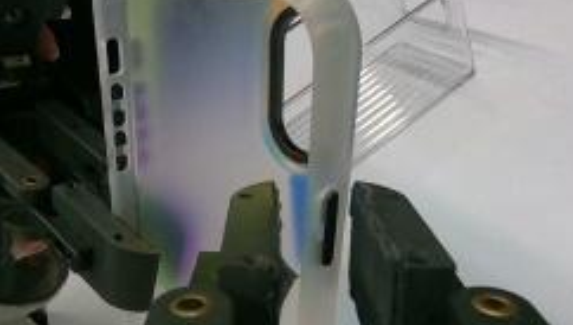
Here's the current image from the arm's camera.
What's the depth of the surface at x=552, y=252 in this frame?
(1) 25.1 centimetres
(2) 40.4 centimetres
1
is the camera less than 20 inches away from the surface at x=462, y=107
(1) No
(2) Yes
2
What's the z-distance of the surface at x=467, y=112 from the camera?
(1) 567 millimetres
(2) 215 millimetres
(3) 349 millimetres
3
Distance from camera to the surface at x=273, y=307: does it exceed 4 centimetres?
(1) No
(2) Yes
2
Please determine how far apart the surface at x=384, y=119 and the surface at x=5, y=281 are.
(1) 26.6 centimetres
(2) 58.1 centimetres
1
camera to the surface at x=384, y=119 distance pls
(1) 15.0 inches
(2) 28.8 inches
1
